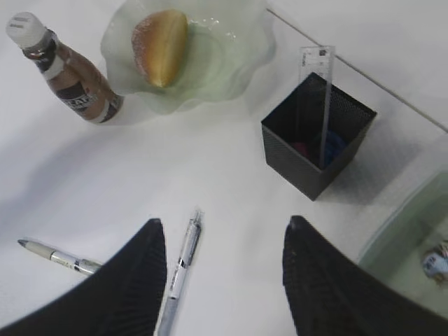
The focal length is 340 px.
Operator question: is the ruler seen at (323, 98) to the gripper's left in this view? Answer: No.
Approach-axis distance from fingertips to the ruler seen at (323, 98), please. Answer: 0.225 m.
